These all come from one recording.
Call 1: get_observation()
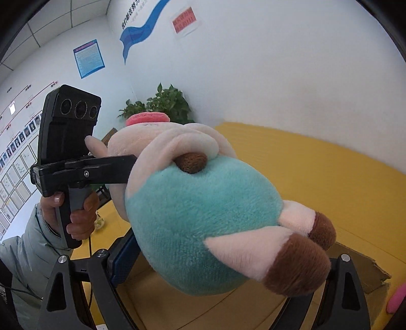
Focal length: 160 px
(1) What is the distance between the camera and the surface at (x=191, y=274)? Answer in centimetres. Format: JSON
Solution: {"value_cm": 6.5}
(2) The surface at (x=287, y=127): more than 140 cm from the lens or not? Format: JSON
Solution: {"value": false}
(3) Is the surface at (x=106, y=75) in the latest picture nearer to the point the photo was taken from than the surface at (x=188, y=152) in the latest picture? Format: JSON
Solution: {"value": false}
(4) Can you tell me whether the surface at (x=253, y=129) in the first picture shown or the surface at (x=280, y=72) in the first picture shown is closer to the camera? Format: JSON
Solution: {"value": "surface at (x=280, y=72) in the first picture shown"}
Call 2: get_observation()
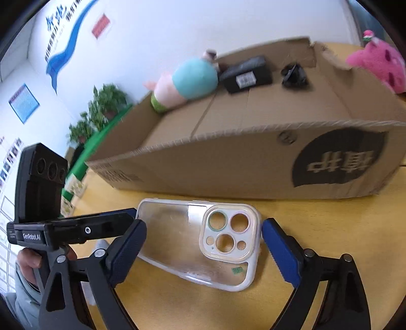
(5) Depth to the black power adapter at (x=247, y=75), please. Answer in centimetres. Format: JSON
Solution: {"value_cm": 24.8}
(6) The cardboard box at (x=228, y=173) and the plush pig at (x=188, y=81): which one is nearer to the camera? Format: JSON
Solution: {"value": "cardboard box"}
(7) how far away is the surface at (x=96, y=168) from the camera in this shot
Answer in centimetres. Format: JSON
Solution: {"value_cm": 23.1}
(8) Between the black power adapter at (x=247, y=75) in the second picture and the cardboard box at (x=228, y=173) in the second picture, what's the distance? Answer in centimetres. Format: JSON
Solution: {"value_cm": 24.4}
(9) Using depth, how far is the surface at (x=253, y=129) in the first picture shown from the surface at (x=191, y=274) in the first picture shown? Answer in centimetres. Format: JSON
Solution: {"value_cm": 80.5}
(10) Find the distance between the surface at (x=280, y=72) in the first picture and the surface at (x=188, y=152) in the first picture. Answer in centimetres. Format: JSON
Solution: {"value_cm": 66.1}
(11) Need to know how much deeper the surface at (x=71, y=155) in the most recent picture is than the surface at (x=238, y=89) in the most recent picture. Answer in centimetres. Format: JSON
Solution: {"value_cm": 86.6}
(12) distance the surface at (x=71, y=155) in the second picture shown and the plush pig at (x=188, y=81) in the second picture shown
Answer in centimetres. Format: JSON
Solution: {"value_cm": 154.2}
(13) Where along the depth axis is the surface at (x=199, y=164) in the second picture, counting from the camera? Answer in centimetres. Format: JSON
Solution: {"value_cm": 11.7}
